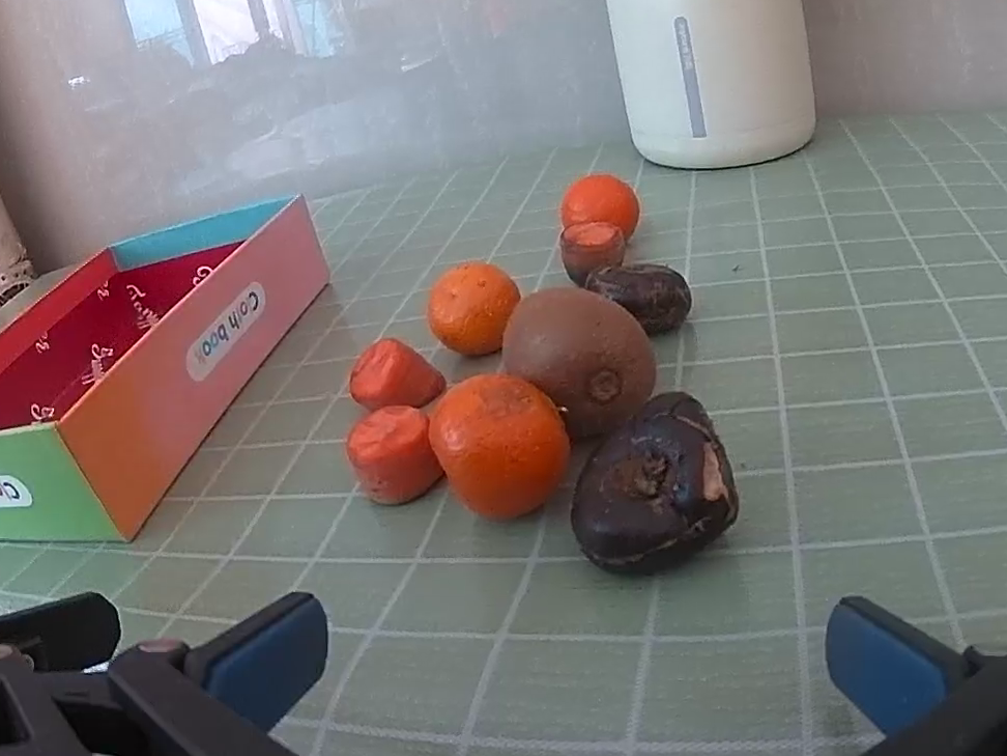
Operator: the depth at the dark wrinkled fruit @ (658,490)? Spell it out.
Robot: Nineteen centimetres.
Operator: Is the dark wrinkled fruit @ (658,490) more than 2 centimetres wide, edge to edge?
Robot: Yep.
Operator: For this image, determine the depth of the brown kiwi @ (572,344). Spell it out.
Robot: Twenty-three centimetres.
